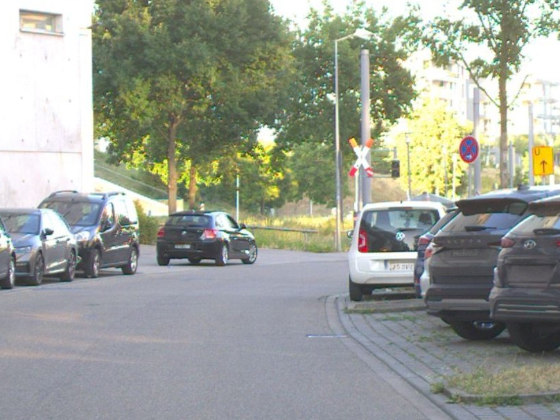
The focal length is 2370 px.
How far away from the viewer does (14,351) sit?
23686 millimetres

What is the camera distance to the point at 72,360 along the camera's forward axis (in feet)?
73.8

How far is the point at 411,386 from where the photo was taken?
1950cm

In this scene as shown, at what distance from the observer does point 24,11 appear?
57678 millimetres

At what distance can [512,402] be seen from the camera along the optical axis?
1716 centimetres

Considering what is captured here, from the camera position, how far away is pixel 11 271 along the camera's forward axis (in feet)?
134

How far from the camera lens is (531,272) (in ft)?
72.1

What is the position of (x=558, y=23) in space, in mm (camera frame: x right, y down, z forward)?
(4008, -2664, 34371)

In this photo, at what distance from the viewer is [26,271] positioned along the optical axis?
4228 cm

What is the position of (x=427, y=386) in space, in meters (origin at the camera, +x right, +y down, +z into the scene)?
(1.21, 1.44, 19.54)

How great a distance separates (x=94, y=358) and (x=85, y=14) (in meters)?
38.2

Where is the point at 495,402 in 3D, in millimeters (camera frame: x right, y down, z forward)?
(1570, 1387, 17266)

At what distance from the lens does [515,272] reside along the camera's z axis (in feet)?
73.5
